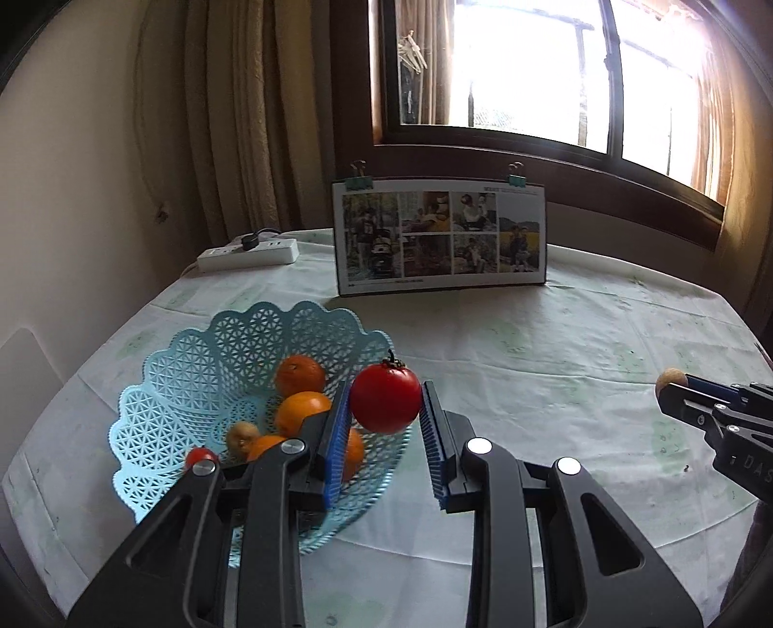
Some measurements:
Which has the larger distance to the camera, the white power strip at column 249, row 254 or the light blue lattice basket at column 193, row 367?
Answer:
white power strip
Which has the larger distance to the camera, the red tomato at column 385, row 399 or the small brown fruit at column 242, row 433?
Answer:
small brown fruit
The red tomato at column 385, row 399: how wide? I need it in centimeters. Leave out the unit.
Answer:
2.8
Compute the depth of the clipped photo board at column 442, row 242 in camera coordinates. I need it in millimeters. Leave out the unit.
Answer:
358
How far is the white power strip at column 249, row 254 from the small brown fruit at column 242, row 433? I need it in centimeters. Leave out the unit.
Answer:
35.3
